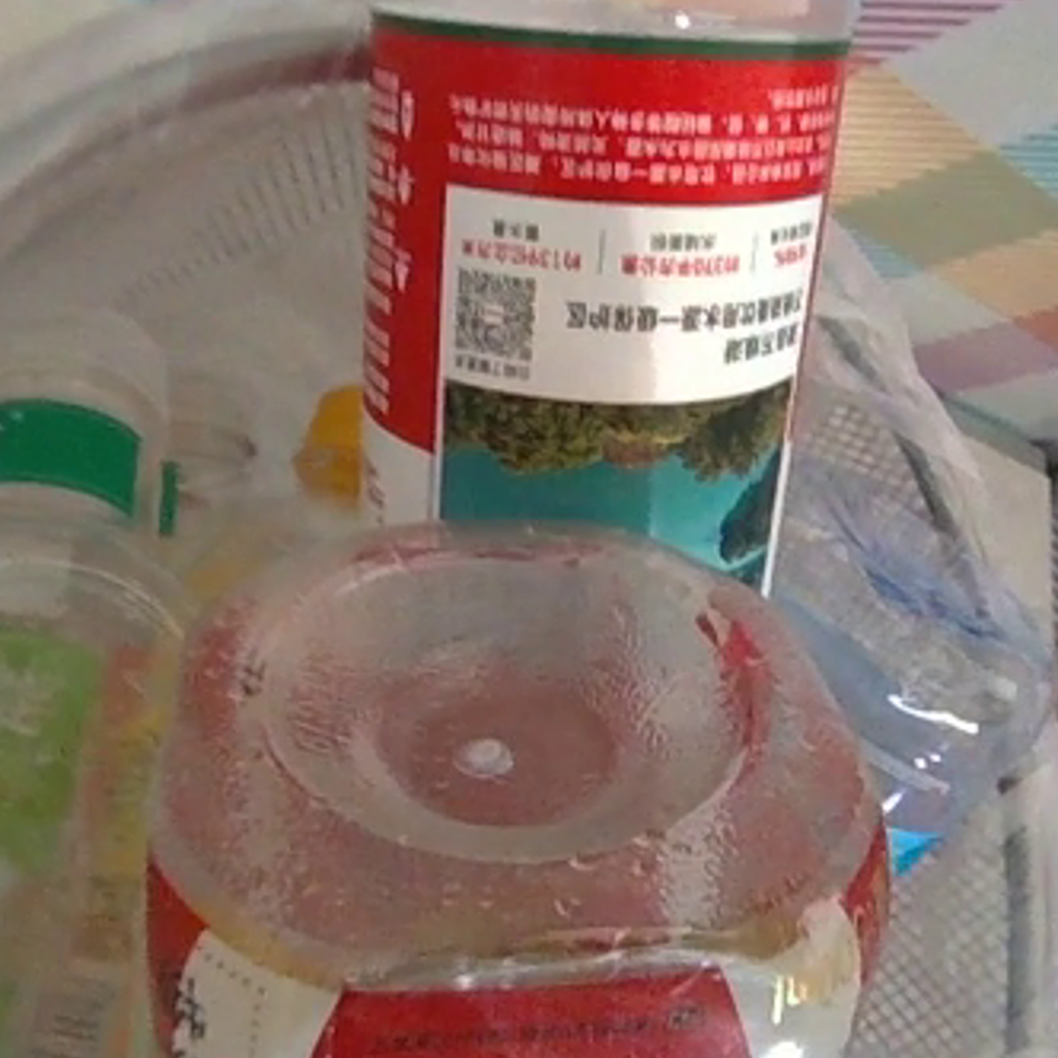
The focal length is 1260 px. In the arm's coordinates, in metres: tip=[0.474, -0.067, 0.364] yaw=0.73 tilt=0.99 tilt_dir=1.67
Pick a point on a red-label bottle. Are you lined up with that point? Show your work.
Red-label bottle: pixel (511, 913)
Spot straight below the gripper: (464, 891)
Offset right in the picture ≈ 0.003 m
Offset up in the picture ≈ -0.001 m
Picture right, in the arm's axes = (cos(yaw), sin(yaw)) = (cos(0.73), sin(0.73)) = (0.745, 0.667)
Picture up, in the arm's axes = (-sin(yaw), cos(yaw)) = (-0.667, 0.745)
Move = offset right · picture right + offset up · picture up = 0.003 · (0.745, 0.667) + (-0.001) · (-0.667, 0.745) = (0.003, 0.001) m
Goal = tip + move = (0.474, -0.067) + (0.003, 0.001) = (0.477, -0.066) m
Length of the move = √(0.003² + 0.001²) = 0.003 m
Lined up (within 0.02 m)? 0.003 < 0.02, so yes
